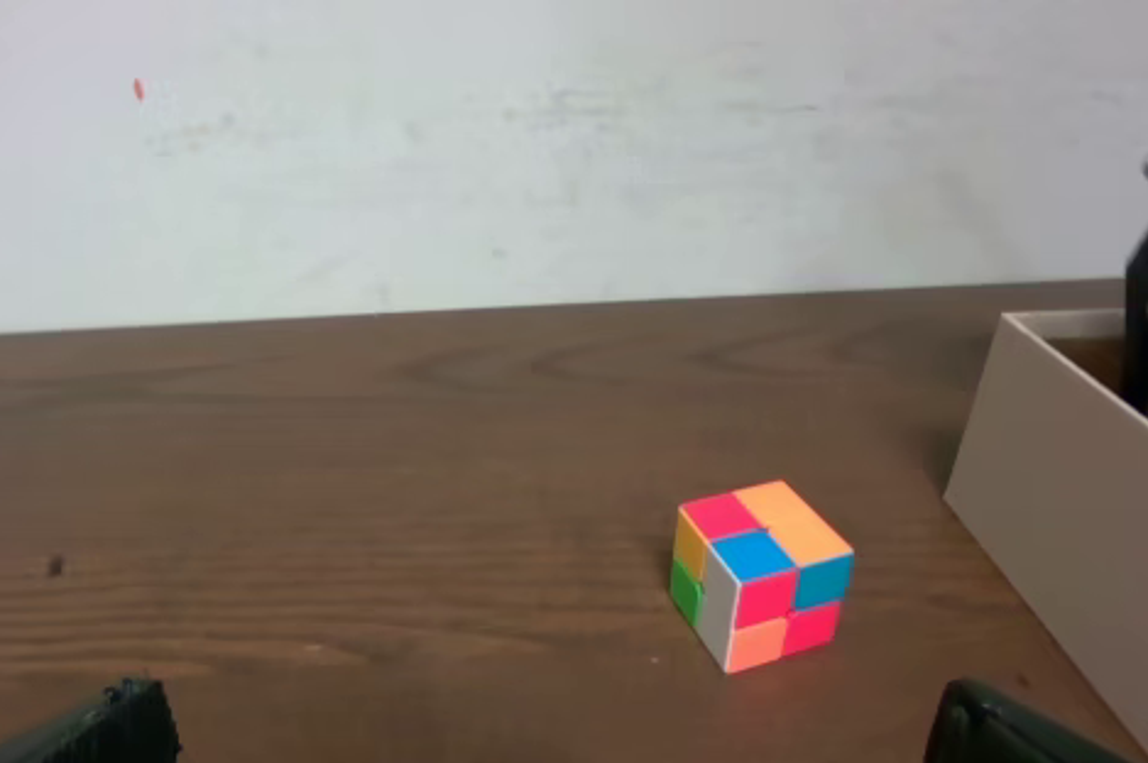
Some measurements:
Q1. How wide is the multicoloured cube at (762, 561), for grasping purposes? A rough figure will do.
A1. 7 cm.

